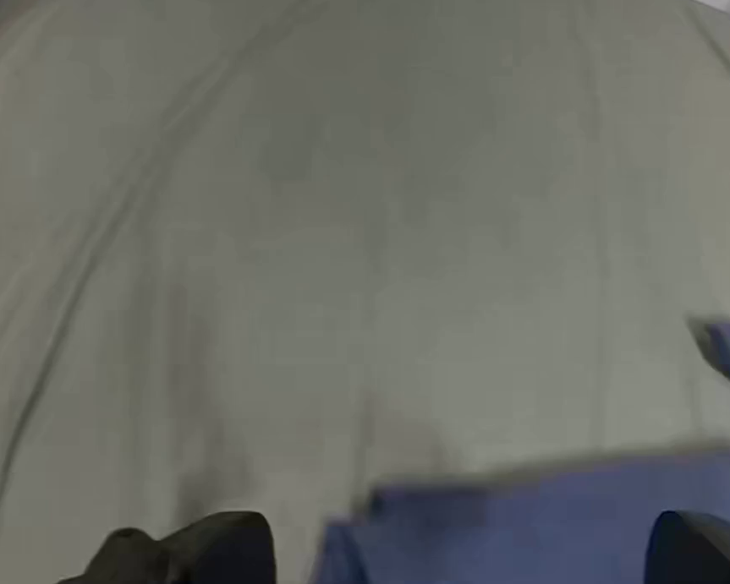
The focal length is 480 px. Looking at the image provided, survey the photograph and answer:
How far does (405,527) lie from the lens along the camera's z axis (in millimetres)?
161

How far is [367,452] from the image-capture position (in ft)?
0.587

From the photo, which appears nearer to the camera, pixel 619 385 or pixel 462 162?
pixel 619 385

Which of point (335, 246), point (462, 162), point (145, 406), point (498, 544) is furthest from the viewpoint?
point (462, 162)

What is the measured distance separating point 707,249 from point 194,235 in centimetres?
30.5

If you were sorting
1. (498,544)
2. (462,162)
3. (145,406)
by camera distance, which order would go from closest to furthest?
(498,544) → (145,406) → (462,162)

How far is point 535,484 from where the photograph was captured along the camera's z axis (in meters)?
0.170

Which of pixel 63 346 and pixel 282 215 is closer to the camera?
pixel 63 346

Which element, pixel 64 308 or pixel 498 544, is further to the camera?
pixel 64 308

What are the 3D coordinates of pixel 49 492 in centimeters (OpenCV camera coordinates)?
(-13.3, 7.8, 16.2)

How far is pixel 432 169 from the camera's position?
27.6cm

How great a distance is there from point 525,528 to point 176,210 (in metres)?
0.228

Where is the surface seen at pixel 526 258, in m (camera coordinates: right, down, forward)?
(0.083, -0.018, 0.239)

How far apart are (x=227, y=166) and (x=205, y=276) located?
80 mm

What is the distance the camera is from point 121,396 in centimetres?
18.8

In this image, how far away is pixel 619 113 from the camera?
13.32 inches

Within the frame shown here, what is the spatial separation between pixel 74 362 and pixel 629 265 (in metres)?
0.287

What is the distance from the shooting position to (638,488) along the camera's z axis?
0.165 metres

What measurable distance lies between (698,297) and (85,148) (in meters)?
0.393

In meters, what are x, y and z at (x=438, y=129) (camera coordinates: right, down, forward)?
(0.045, -0.106, 0.300)

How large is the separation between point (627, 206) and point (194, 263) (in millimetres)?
254

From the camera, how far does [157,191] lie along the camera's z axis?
25.8cm

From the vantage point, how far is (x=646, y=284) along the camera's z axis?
0.234m
